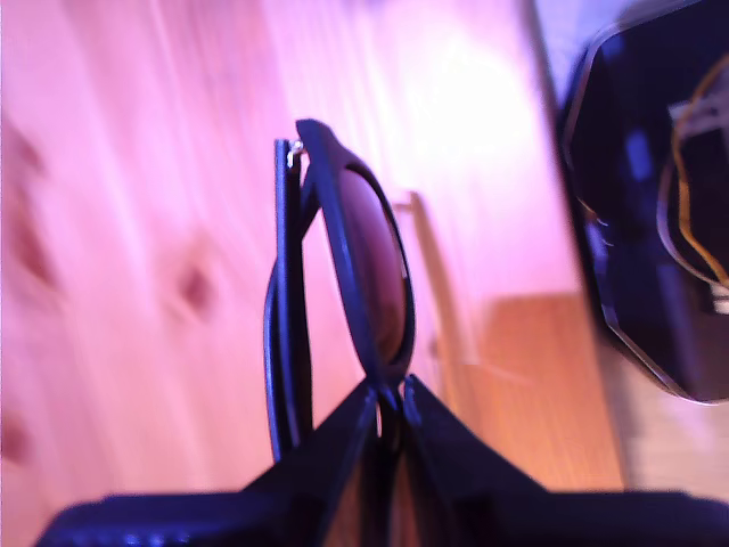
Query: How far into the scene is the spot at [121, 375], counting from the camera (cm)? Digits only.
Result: 24.2
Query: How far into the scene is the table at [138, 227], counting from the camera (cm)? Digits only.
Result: 22.6
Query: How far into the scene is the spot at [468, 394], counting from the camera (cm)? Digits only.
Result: 18.8
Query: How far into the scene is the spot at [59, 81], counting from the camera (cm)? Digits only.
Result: 22.8
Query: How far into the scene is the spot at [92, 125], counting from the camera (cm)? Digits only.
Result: 22.6
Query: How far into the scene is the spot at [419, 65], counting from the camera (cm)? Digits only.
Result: 17.6
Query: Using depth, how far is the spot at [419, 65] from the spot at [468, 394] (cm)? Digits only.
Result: 11.7
